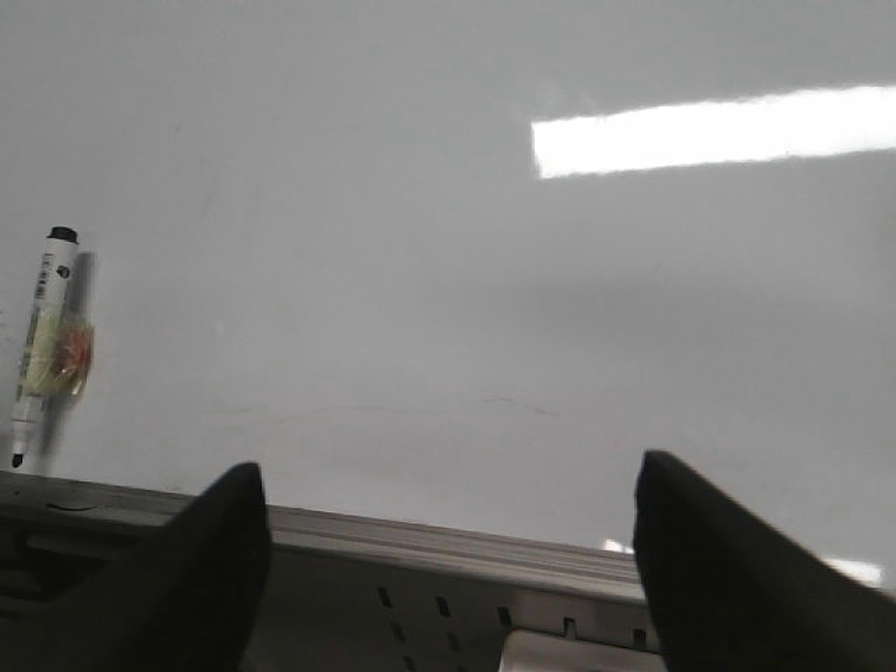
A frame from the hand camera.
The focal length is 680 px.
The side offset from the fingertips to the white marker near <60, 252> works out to 21 cm left.
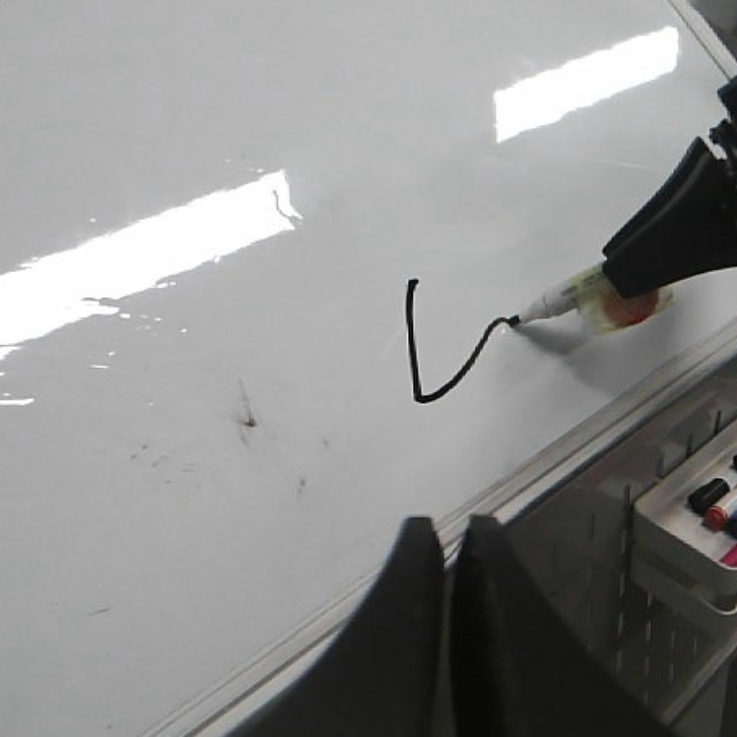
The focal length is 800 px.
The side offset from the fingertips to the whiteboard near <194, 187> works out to 11 cm left.
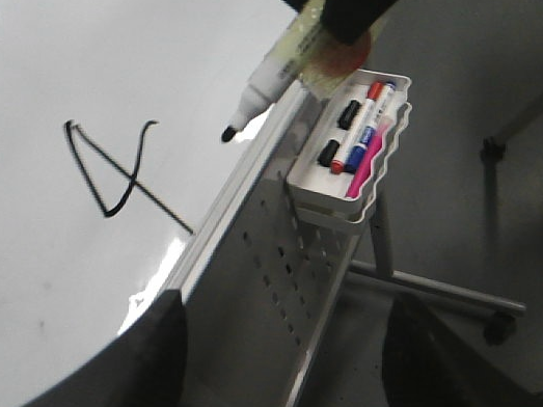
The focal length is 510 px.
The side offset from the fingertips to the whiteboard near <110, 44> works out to 12 cm left.
